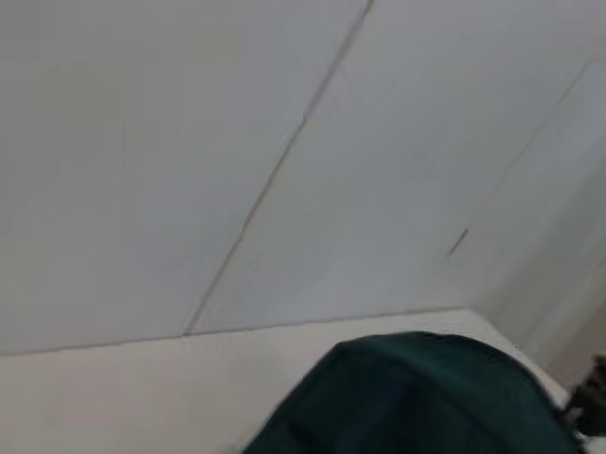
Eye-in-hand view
Operator: What distance separates the spot at (246, 28) from the camera in cm?
Robot: 36.7 cm
Operator: The spot at (82, 180) vs the spot at (548, 332), which is nearer the lens?
Robot: The spot at (82, 180)
Operator: Check whether the spot at (42, 220) lies at a greater depth than the spot at (336, 246).
Robot: No
Operator: So how far is the spot at (42, 220) from the spot at (246, 28) in cm?
Robot: 17.8 cm
Operator: Estimate the camera's range to the spot at (170, 155). Use cm.
Robot: 39.5 cm
Operator: Does the spot at (322, 66) lie beyond 29 cm of the camera?
Robot: Yes
